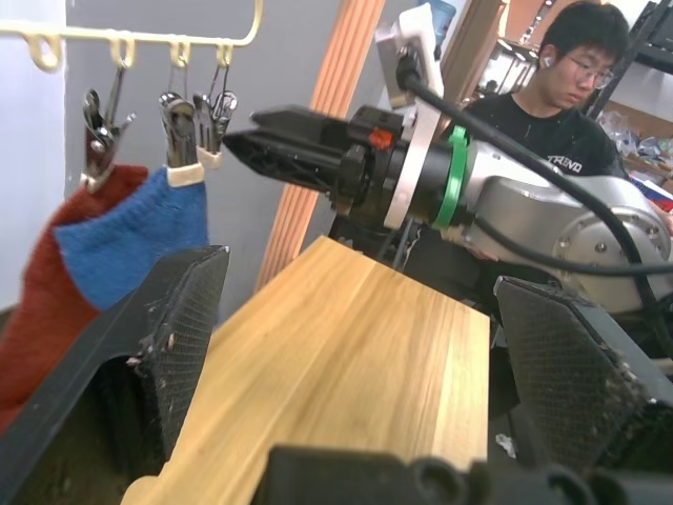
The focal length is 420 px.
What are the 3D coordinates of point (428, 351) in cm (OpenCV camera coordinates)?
(11.7, 12.3, 52.3)

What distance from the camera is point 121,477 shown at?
0.221ft

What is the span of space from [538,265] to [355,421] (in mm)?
248

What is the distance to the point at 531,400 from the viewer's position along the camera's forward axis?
0.291 feet

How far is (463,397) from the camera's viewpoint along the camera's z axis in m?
0.472

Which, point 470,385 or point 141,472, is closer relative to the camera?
point 141,472

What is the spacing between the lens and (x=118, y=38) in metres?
0.172

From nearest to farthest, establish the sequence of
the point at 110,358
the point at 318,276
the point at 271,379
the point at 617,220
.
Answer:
the point at 110,358, the point at 617,220, the point at 271,379, the point at 318,276

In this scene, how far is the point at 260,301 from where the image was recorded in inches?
20.54

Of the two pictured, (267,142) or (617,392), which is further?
(267,142)

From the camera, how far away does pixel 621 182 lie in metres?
0.230

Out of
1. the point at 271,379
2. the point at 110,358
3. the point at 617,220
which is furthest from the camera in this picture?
the point at 271,379

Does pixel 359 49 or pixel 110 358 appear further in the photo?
pixel 359 49

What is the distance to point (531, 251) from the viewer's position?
230mm

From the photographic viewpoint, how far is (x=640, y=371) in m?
0.064

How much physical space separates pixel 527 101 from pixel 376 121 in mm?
920

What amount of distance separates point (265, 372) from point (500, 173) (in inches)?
11.88

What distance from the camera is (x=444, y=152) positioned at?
0.236 m

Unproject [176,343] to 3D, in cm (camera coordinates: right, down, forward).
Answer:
(-2.7, 1.5, 7.0)

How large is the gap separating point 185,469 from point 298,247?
1.264 feet

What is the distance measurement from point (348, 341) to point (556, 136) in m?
0.826

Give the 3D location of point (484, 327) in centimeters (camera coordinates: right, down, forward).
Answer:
(22.2, 11.0, 61.8)
